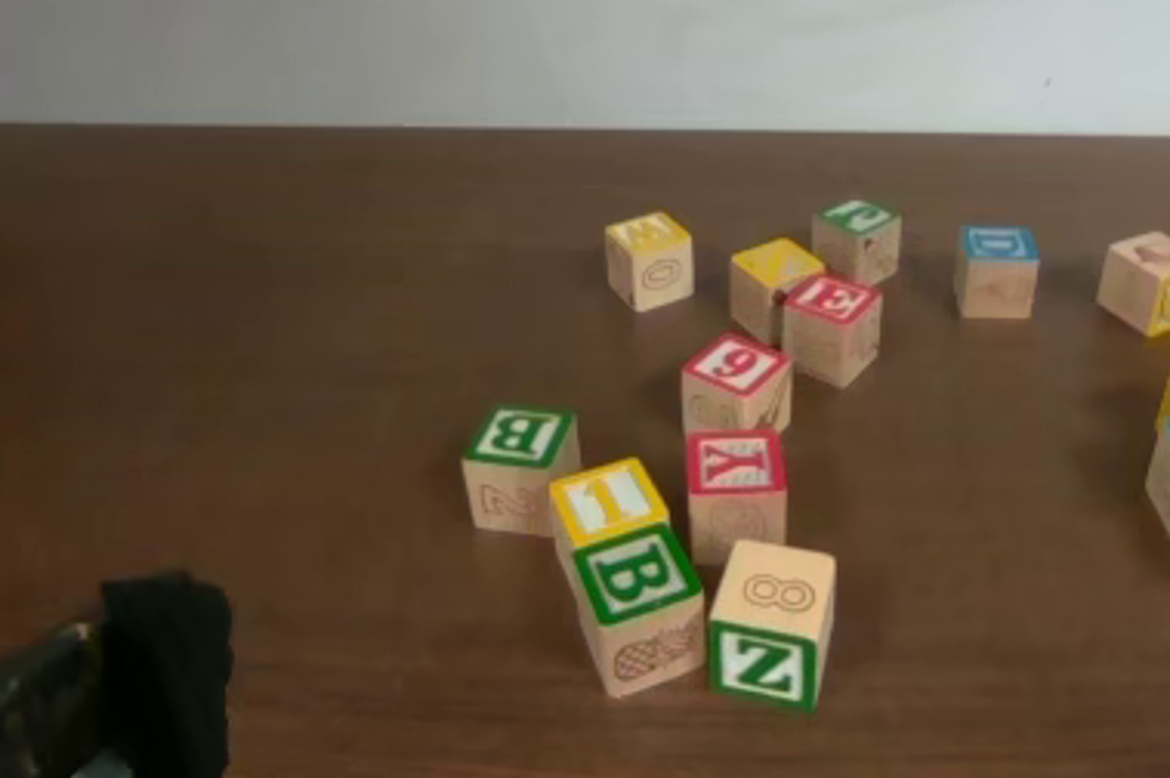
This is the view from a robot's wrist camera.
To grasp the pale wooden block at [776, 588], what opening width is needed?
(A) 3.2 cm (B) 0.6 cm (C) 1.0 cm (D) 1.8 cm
(A)
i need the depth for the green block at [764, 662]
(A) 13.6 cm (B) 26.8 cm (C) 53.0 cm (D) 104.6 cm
(B)
